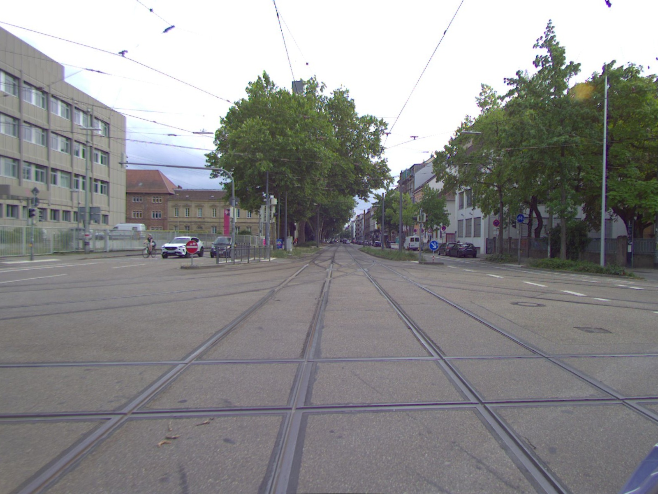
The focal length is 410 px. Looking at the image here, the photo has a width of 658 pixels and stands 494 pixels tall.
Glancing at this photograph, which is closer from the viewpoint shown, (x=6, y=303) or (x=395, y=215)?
(x=6, y=303)

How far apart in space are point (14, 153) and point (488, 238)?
184 ft

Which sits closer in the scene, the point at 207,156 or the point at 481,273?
the point at 481,273

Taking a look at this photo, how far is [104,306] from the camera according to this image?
8.50m

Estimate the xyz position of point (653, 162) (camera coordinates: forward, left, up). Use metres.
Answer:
(24.97, -20.35, 5.10)

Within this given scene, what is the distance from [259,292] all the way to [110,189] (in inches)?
2688

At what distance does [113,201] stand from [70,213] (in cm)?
1136

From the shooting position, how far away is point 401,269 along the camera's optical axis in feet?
64.2

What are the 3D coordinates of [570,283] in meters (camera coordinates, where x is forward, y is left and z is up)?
(13.94, -8.38, -1.22)

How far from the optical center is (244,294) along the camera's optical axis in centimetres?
1073

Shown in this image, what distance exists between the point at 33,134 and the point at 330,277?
5414 cm

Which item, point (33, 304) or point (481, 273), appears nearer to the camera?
point (33, 304)

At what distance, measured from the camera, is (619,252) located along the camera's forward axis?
82.3 feet

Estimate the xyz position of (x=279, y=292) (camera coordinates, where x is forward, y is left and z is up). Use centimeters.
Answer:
(1098, 131, -116)

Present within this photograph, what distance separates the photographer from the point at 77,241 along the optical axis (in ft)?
132

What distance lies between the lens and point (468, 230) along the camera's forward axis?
5312cm

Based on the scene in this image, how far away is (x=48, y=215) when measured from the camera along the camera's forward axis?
54435 millimetres

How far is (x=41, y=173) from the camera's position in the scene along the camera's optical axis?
54.2m

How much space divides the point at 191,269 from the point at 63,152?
171ft

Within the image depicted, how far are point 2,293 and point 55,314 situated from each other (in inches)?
152

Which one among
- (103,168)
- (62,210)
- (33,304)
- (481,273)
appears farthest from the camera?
(103,168)

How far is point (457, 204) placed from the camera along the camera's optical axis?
5717cm

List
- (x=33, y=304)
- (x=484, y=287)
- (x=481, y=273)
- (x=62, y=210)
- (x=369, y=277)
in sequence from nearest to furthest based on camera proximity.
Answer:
(x=33, y=304) → (x=484, y=287) → (x=369, y=277) → (x=481, y=273) → (x=62, y=210)
